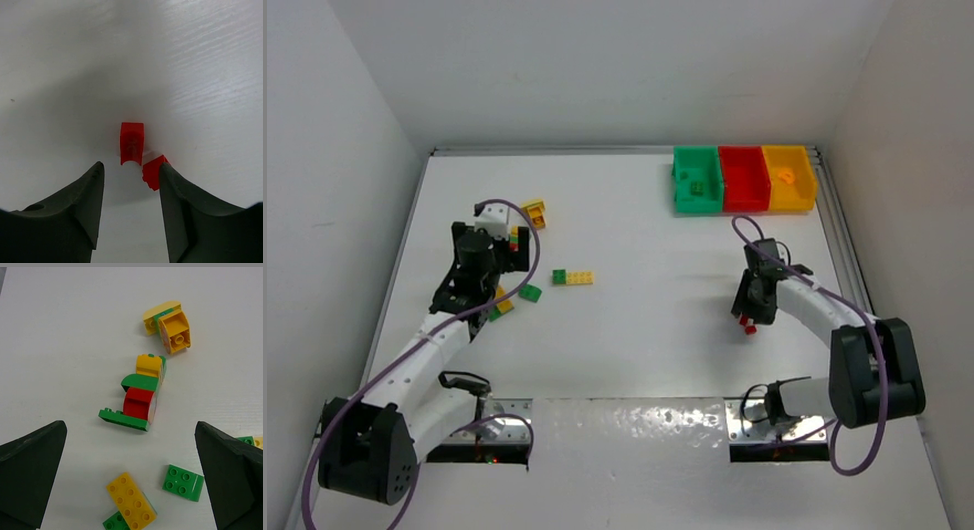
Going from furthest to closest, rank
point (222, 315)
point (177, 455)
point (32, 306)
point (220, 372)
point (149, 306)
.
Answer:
point (32, 306) > point (149, 306) > point (222, 315) > point (220, 372) > point (177, 455)

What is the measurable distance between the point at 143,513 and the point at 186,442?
106 mm

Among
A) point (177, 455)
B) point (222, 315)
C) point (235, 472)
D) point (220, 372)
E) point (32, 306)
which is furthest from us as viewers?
point (32, 306)

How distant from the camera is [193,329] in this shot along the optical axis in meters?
0.348

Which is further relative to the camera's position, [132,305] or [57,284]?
[57,284]

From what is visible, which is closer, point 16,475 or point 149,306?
point 16,475

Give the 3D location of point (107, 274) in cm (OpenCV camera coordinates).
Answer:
(-4.6, -23.9, 42.0)

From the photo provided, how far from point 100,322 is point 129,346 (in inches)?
2.98

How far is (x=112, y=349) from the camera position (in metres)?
0.362

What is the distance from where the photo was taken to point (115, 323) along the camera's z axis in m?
0.379

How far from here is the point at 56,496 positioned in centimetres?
29.8

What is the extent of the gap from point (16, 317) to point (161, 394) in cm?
32.3

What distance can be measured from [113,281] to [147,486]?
14.47 inches

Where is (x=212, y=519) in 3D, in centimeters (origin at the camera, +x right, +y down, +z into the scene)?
(9.9, 14.8, 25.8)

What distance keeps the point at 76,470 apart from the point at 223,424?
21.4 centimetres

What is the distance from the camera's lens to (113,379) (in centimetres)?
34.3

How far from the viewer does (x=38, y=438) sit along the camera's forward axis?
0.112m

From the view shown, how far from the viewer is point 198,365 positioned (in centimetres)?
32.6

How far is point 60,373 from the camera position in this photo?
14.34 inches

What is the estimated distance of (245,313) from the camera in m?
0.341

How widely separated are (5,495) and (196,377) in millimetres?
285

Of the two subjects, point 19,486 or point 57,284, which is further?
point 57,284

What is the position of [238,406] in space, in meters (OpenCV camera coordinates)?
(0.150, 0.012, 0.295)
